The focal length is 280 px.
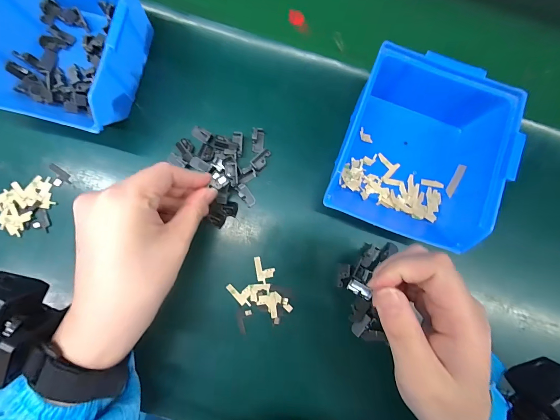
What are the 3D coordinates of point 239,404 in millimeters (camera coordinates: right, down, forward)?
(-36, 171, 248)

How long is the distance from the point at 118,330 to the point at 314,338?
158 millimetres

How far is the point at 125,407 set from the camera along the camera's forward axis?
201 mm

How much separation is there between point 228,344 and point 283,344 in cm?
4.9

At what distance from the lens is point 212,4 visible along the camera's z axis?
0.714 meters

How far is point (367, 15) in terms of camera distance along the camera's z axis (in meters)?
0.959

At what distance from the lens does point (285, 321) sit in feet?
0.831

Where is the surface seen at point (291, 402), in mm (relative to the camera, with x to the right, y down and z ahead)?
(10, 168, 246)

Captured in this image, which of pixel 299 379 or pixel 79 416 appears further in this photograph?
pixel 299 379

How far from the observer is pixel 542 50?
26.07 inches

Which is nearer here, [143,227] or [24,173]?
[143,227]

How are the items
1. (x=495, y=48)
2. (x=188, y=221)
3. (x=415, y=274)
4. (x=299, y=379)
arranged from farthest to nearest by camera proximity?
(x=495, y=48) > (x=299, y=379) > (x=188, y=221) > (x=415, y=274)

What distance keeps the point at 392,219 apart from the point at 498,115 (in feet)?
0.389

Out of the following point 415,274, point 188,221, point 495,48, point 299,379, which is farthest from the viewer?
point 495,48

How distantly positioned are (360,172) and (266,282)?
13.6cm

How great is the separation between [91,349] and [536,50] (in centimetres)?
99.4

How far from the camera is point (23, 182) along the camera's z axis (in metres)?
0.259

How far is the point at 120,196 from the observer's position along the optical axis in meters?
0.165

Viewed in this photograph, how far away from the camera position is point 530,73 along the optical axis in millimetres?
686

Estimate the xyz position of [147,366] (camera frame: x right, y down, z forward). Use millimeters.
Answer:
(-116, 138, 248)

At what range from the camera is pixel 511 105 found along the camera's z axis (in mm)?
224

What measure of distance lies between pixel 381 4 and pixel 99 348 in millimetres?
1169

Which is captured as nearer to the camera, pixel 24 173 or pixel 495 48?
pixel 24 173
